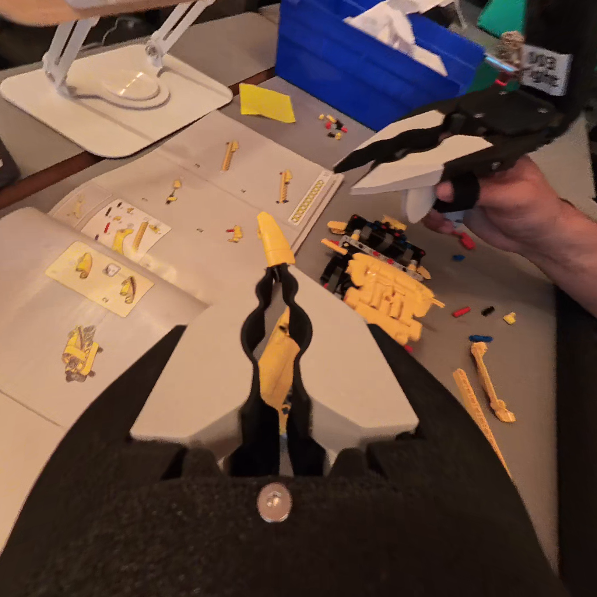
- Which one's further back, the point at (531, 165) or the point at (576, 23)?
- The point at (531, 165).
- the depth at the point at (555, 311)?
- 36.7 centimeters.
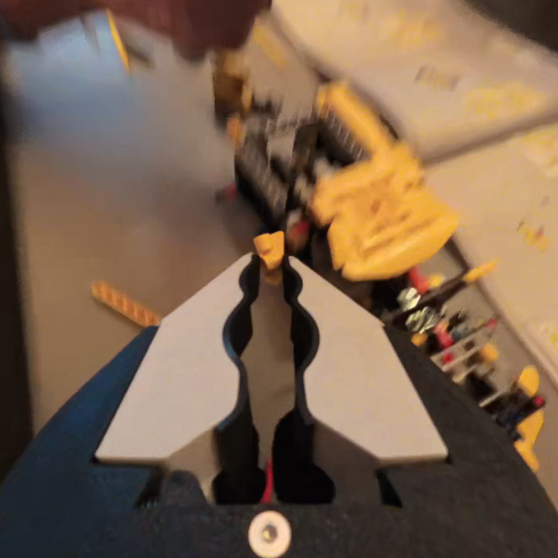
- Which one's further back, the point at (42, 412) or the point at (43, 227)?
- The point at (43, 227).
- the depth at the point at (509, 288)?
- 23.8 centimeters.
